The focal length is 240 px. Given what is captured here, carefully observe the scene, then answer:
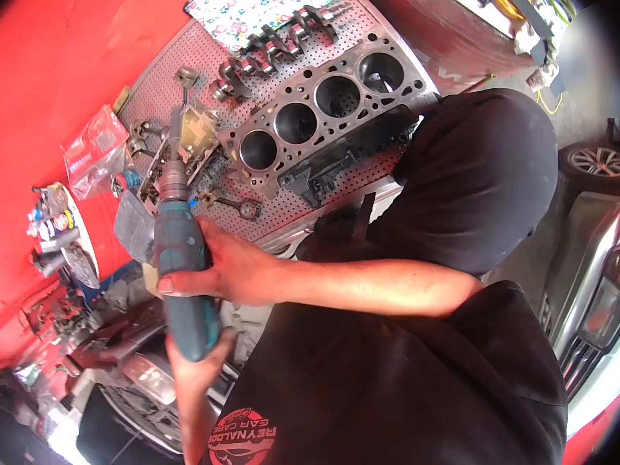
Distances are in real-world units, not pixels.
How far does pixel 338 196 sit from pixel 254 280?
0.480 m

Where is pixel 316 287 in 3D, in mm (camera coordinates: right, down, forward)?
(7, 53, 224)

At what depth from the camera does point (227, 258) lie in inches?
8.41

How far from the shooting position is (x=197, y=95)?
60.6 centimetres

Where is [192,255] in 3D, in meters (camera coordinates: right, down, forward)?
(-0.112, 0.021, 0.207)

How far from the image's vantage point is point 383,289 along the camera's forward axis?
22.8 cm

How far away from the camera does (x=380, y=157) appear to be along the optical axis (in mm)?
576

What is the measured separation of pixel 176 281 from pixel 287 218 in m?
0.536

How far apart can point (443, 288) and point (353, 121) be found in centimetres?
26.6

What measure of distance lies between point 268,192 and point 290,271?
0.230m

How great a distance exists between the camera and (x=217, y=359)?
9.89 inches

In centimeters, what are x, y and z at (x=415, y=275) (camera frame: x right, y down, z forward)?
(11.3, 4.4, 23.4)

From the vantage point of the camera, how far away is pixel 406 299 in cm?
22.5

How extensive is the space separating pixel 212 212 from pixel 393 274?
0.683m

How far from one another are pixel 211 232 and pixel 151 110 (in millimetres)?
763

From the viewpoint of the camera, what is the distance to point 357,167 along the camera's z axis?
615 millimetres

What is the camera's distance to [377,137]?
52.2 cm

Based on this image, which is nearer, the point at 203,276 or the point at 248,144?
the point at 203,276

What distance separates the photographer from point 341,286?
226 millimetres
